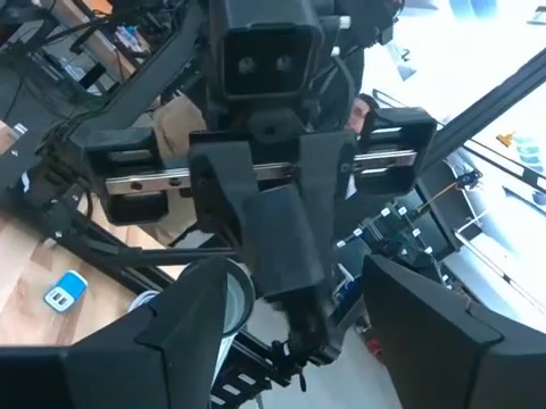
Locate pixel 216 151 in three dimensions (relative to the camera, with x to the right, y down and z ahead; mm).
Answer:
(-27, -25, 174)

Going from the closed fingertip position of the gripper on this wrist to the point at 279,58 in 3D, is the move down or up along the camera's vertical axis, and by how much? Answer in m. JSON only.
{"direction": "up", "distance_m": 0.090}

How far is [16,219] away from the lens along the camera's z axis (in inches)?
19.49

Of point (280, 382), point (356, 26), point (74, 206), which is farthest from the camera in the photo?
point (280, 382)

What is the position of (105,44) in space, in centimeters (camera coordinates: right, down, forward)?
(-76.9, -73.2, 167.0)

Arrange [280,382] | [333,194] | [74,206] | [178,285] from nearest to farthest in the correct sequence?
[178,285], [333,194], [74,206], [280,382]

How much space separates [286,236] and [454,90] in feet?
13.506

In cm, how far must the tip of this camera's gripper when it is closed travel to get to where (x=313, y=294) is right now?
3.5

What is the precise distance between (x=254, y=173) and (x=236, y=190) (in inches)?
0.50

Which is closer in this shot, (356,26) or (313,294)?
(313,294)

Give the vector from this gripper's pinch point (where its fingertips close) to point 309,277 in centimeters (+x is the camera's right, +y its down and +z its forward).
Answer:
(0.6, 0.8, 3.2)

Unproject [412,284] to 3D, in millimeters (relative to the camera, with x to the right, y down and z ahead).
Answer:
(32, 18, 84)

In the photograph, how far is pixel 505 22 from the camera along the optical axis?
128.83 inches

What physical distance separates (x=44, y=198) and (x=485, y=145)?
4.717 m

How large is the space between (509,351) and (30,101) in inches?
97.23

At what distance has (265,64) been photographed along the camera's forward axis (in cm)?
17.6

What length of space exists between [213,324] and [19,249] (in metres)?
0.496

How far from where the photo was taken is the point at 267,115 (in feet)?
0.644

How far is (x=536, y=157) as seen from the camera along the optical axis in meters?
3.956

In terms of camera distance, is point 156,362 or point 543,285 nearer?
point 156,362

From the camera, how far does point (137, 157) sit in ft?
0.606

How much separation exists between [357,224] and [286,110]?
0.477 metres

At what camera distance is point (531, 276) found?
168.47 inches

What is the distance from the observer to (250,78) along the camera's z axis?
7.18 inches

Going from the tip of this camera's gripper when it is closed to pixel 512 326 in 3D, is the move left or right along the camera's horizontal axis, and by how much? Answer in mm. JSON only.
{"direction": "right", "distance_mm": 34}

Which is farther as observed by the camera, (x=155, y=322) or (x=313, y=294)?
(x=313, y=294)

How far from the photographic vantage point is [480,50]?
136.68 inches
